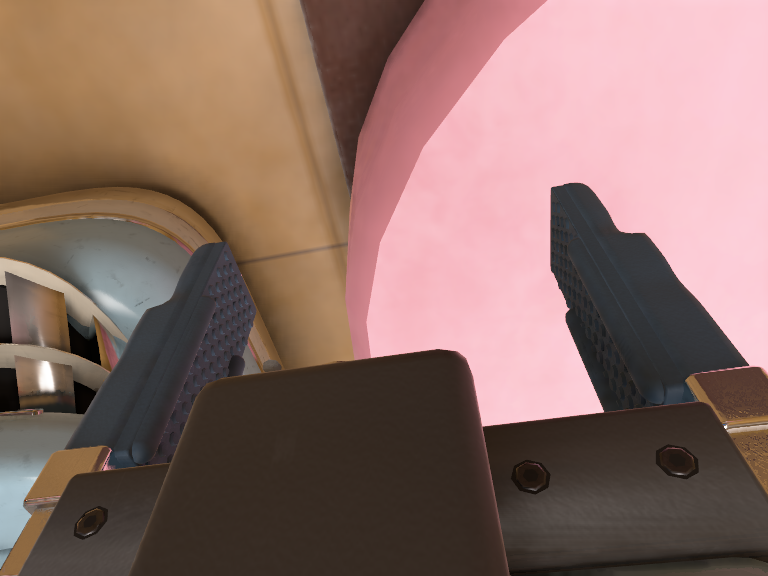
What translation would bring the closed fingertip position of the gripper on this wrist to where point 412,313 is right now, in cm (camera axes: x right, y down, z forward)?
(1.9, 3.0, 23.3)

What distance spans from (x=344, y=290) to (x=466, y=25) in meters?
0.378

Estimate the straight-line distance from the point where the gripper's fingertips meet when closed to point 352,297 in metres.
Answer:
0.248

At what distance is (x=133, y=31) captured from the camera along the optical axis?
0.447 metres

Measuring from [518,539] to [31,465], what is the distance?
0.350 metres

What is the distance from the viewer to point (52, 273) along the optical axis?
1.310 ft

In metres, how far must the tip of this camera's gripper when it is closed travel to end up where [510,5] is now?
0.196

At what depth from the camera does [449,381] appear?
2.05 inches

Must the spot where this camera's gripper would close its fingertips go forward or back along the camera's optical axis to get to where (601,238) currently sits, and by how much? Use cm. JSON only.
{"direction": "back", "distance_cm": 3.9}

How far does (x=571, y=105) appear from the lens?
0.979ft

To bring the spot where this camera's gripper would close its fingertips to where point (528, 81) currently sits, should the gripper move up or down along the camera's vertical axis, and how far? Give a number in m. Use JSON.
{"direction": "up", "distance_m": 0.105}

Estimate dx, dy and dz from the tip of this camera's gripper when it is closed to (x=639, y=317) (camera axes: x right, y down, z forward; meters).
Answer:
(0.046, 0.016, -0.060)

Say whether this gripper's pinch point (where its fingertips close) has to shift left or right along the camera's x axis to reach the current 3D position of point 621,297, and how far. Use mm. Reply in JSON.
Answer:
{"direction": "right", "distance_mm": 45}

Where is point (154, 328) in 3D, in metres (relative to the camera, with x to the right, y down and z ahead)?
(-0.055, 0.010, 0.124)

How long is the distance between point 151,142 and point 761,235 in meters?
0.523

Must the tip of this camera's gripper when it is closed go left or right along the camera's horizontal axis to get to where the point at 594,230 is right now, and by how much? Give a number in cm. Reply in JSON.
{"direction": "right", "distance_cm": 4.8}

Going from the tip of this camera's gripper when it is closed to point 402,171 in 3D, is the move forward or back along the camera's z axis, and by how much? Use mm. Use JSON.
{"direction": "forward", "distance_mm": 169}

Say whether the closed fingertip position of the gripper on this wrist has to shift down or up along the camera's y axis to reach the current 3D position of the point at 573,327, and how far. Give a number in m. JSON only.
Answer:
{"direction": "down", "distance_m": 0.021}

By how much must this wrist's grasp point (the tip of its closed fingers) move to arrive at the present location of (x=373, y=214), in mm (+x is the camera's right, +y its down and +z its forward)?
(-9, -40, 196)

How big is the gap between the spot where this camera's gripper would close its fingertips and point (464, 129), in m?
0.175
